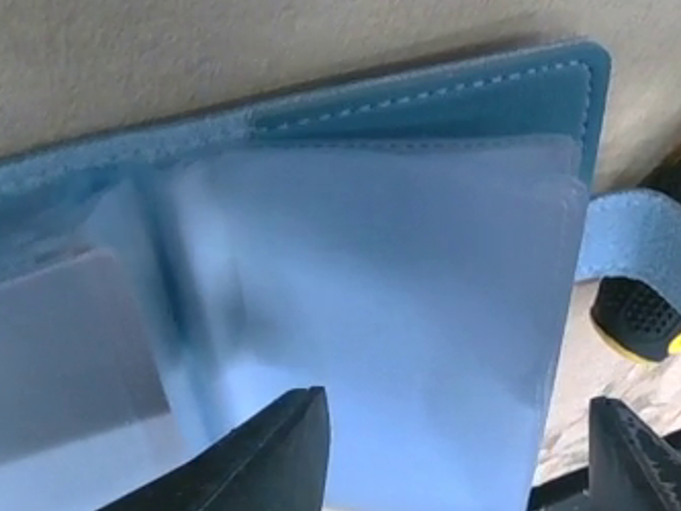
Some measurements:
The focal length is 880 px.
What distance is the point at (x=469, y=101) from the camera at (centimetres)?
approximately 13.6 centimetres
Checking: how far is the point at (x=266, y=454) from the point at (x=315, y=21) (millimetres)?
approximately 59 millimetres
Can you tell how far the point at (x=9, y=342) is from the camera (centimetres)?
approximately 12.4 centimetres
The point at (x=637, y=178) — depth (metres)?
approximately 0.188 metres
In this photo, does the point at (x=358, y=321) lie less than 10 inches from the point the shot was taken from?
yes
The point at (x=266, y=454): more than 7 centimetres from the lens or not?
yes
